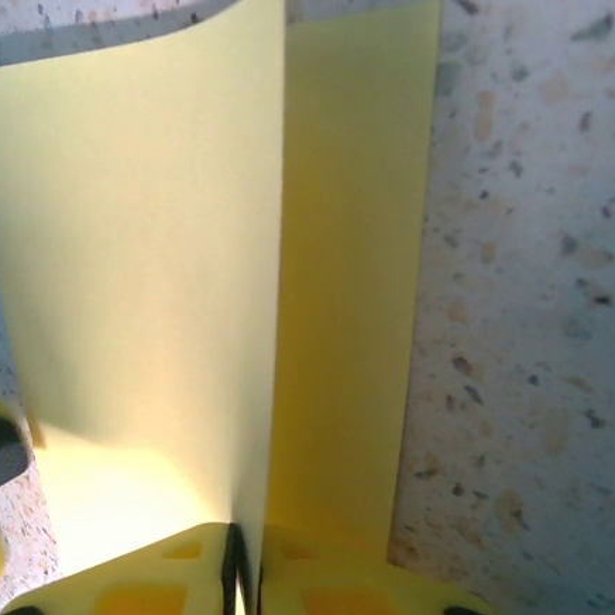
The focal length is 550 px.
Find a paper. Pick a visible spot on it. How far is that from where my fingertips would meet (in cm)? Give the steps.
Where the fingertips would meet: at (240, 549), depth ≈ 9.3 cm
Paper: at (360, 71), depth ≈ 6.5 cm
Ahead = object depth - fingertip depth = 6.5 - 9.3 = -2.8 cm
Right of the fingertips ≈ 1.4 cm
Down from the fingertips ≈ -6.7 cm
Total distance = sqrt(ahead^2 + right^2 + down^2) = sqrt((-2.8)^2 + 1.4^2 + (-6.7)^2) = 7.4 cm
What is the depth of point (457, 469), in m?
0.072
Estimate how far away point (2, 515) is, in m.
0.191
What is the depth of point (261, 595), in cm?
6.5
